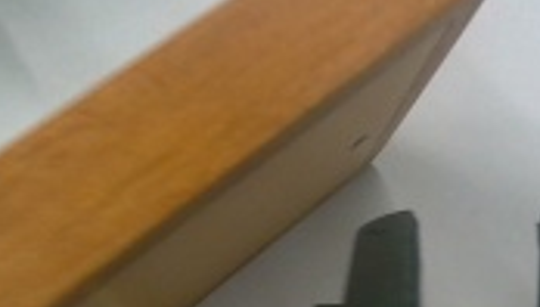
1. Give the depth of the spot at 215,100 relative to the camera. Reply in plain English.
Maybe 3.7 inches.
2. For this image, determine the depth of the spot at 119,262. Reply in plain English.
That's 3.6 inches.
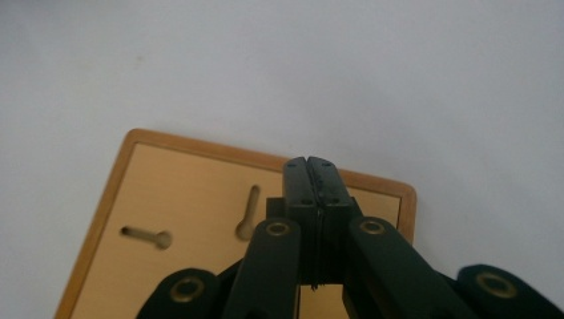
3. Give the depth of the spot at 272,29 relative to the camera. Reply in plain English.
Maybe 8.2 inches.
4. For this image, determine the depth of the spot at 53,249. Reply in plain English.
That's 7.0 inches.
